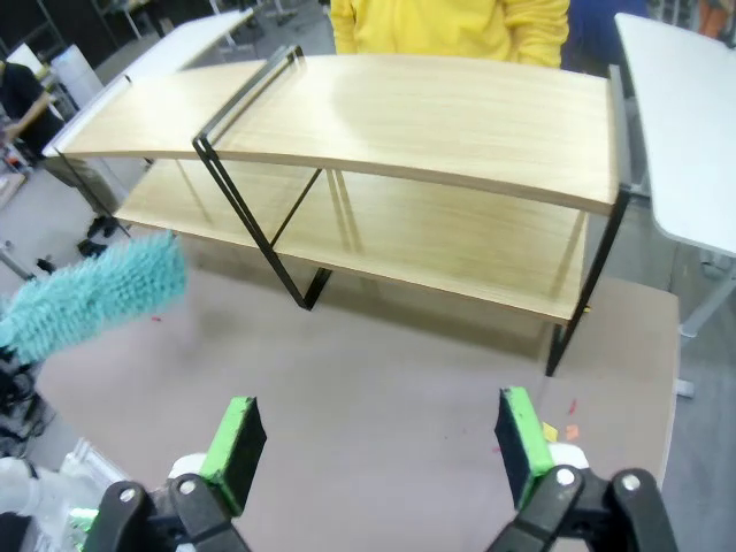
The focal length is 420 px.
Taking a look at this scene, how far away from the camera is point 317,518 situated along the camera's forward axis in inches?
19.78

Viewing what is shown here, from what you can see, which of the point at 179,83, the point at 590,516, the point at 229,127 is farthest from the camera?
the point at 179,83

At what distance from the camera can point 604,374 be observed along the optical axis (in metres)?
0.522

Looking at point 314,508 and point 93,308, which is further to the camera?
point 314,508

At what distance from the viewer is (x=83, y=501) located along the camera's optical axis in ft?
2.078

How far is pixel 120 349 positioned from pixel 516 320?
2.428 ft

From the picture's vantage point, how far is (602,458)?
0.461m

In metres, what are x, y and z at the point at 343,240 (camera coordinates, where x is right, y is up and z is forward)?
(-0.034, 0.056, 0.543)

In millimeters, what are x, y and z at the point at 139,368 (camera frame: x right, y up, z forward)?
(-434, -160, 697)

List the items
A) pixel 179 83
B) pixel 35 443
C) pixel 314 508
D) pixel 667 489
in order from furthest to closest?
pixel 35 443 > pixel 667 489 > pixel 179 83 > pixel 314 508

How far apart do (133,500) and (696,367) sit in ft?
4.973

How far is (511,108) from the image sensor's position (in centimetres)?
35.1

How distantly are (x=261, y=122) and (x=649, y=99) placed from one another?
955mm

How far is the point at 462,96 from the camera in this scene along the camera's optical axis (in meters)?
0.377

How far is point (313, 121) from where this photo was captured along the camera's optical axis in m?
0.402

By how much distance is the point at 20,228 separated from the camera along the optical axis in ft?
8.580

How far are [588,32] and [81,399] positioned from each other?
205.8 cm

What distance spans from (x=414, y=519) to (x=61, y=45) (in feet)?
16.008

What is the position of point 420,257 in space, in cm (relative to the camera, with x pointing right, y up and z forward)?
(6.2, 3.3, 50.3)

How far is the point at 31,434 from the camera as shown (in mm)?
1564

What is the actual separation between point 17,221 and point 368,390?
12.555 feet

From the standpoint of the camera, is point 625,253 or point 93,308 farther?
point 625,253
